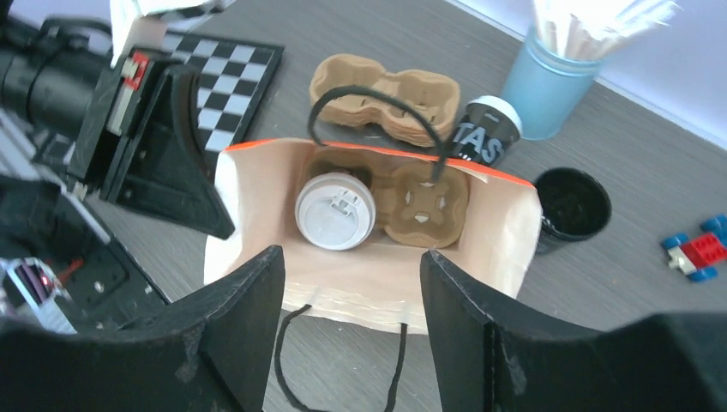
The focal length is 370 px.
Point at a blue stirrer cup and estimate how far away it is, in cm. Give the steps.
Location: (548, 93)
Opposite edges: (509, 74), (575, 105)
Apparent size = sqrt((575 - 509)^2 + (105 - 74)^2) = 73 px
Actual size ≈ 9.8 cm
Depth = focal length * actual size / apparent size = 370 * 9.8 / 73 = 49.7 cm
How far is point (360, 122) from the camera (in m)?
0.55
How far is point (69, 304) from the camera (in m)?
0.49
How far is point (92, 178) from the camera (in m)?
0.23
